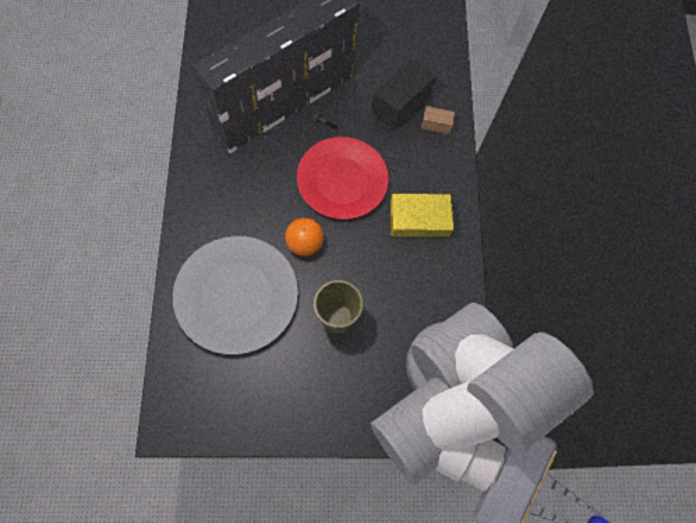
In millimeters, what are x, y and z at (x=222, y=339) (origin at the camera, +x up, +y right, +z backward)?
(-126, -202, -965)

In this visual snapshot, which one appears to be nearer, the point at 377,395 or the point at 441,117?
the point at 377,395

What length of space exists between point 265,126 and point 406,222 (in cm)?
31.7

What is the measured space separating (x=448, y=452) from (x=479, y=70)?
1.872 meters

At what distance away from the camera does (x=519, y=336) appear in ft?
5.113

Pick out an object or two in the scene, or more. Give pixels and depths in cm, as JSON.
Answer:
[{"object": "box", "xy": [279, 67], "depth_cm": 98.4}, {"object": "sponge", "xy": [421, 216], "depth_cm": 102.3}, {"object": "plate", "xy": [235, 294], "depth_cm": 99.9}]

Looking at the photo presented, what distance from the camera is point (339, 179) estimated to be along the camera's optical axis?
42.57 inches

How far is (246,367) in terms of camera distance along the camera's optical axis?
96.2 cm

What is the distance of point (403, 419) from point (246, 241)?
0.414 m

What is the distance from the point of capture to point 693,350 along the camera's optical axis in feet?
2.676

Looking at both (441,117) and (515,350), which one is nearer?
(515,350)

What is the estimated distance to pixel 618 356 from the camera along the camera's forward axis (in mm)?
1027

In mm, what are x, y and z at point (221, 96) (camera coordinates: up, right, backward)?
(256, -198, -945)

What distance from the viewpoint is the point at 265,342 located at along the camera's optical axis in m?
0.961

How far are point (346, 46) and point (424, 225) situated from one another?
0.346 meters

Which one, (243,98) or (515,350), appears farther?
(243,98)

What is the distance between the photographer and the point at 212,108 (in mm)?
992

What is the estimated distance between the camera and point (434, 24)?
121.5 centimetres
